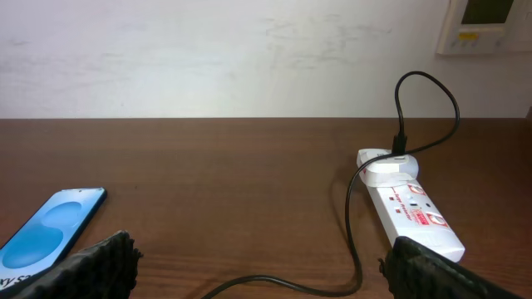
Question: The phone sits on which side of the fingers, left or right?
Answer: Left

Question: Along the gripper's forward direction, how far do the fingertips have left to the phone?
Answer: ~15.5 centimeters

